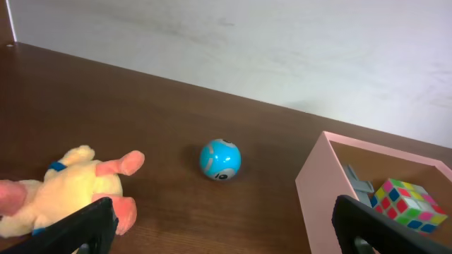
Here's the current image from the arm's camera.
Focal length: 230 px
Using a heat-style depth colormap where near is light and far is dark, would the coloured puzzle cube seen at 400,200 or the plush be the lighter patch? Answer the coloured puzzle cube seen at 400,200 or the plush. the plush
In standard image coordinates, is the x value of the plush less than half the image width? yes
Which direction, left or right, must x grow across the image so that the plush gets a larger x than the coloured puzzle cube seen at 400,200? left
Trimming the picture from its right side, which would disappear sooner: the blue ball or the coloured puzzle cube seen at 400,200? the coloured puzzle cube
